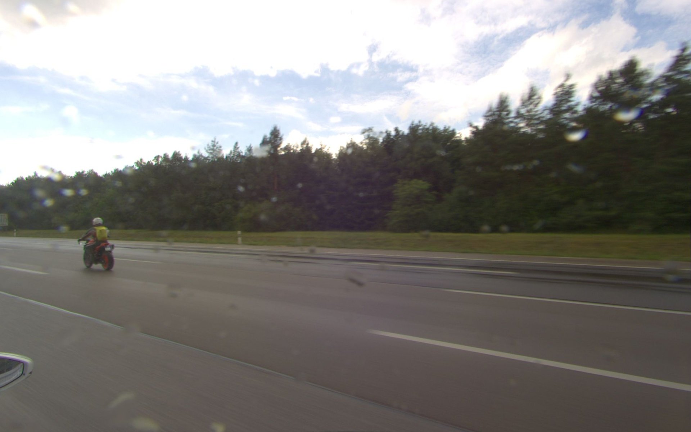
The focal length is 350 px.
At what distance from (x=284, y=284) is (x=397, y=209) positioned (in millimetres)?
24757

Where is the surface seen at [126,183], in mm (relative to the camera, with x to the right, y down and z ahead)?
(-37159, -6310, 59746)

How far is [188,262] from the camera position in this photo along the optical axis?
14253mm

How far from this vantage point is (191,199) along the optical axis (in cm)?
4491

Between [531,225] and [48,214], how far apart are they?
7930 cm

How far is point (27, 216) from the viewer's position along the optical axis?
63547 mm

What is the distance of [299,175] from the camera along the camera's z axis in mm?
42814

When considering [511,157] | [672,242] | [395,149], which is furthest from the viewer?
[395,149]

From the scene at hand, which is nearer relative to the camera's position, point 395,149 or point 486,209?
point 486,209

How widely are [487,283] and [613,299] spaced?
2607 millimetres

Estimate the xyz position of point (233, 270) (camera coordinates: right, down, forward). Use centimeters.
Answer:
(-383, 154, 1197)

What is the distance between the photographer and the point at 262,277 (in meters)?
10.0

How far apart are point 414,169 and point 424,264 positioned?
24602 millimetres

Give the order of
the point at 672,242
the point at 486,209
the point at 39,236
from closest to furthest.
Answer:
the point at 672,242
the point at 486,209
the point at 39,236

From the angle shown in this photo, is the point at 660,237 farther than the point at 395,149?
No

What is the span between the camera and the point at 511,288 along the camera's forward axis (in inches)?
331

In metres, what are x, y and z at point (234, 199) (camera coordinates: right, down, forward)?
(-14.28, -2.89, 45.24)

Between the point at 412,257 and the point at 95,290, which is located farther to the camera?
the point at 412,257

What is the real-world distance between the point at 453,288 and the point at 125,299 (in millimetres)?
7115

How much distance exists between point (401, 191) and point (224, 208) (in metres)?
22.1

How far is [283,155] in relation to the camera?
42184mm

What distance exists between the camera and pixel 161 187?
1897 inches

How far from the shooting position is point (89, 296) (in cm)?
726
